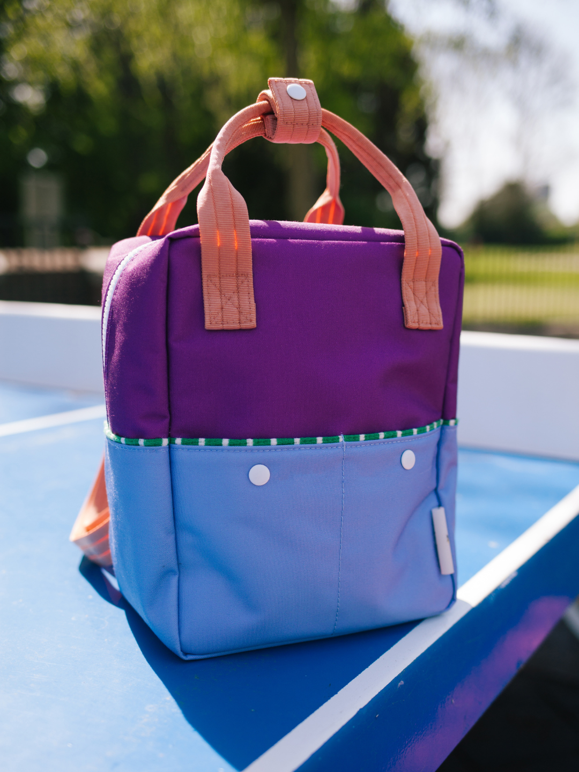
the green and white striped trim at pixel (274, 440) ↔ the backpack carry handle at pixel (236, 219) distance = 156 millimeters.
range to the backpack carry handle at pixel (236, 219) = 659 millimeters.
line length the small white label tag at pixel (442, 540) to the light blue fabric lower section at pixel (280, 538) = 141 millimeters.
sensor-to-green and white striped trim distance = 679 millimeters.
the small white label tag depth estimate = 744 millimeters.
